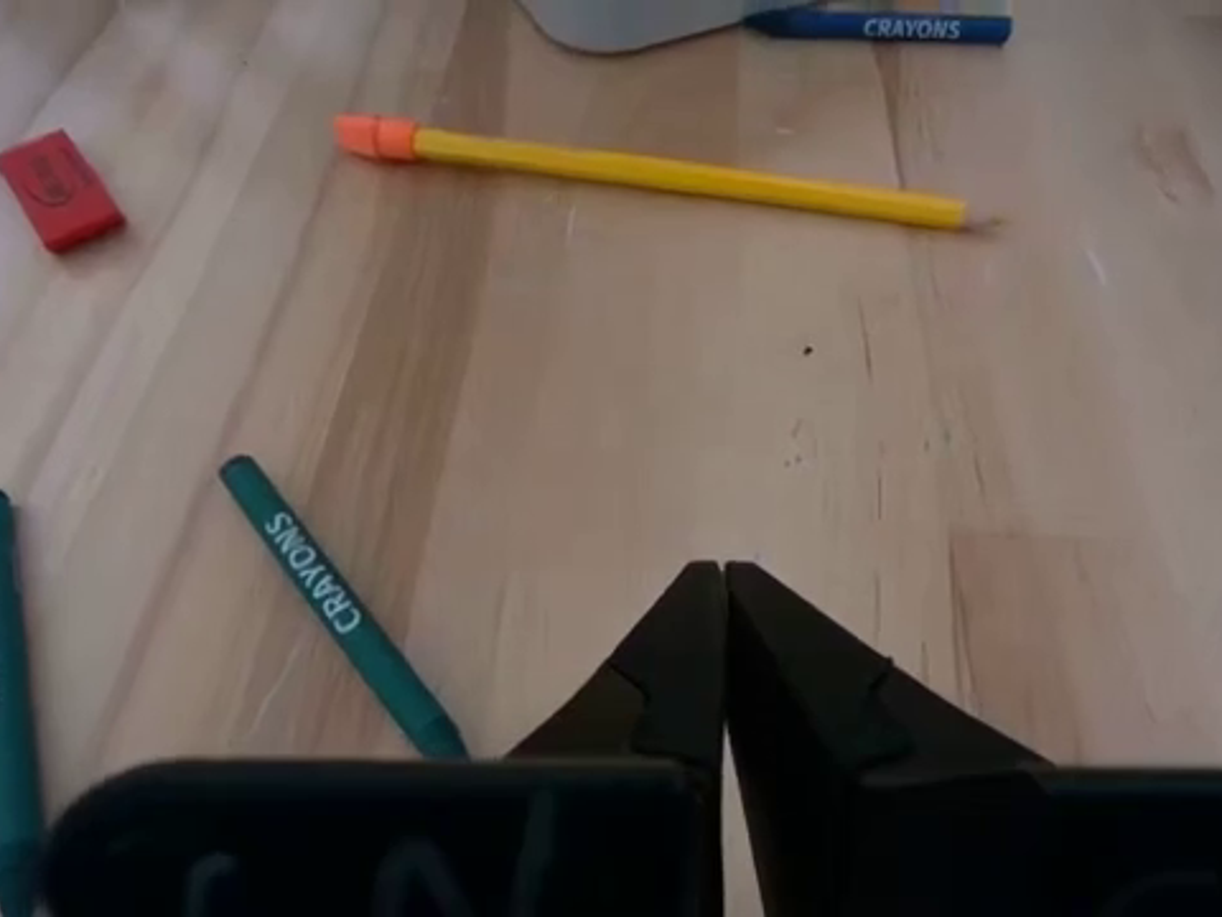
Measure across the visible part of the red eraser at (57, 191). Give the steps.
Physical size ~ 2.0 cm
Edge pixels: (22, 213), (92, 171)
Size in the image = sqrt((92 - 22)**2 + (213 - 171)**2) = 82 px
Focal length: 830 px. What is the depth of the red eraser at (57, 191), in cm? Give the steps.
Depth = focal length * physical size / size in the image = 830 * 2.0 / 82 = 20.2 cm
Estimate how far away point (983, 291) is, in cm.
21.5
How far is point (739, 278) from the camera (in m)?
0.215
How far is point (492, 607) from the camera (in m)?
0.166
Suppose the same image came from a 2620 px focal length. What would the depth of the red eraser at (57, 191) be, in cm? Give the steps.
Depth = focal length * physical size / size in the image = 2620 * 2.0 / 82 = 63.9 cm
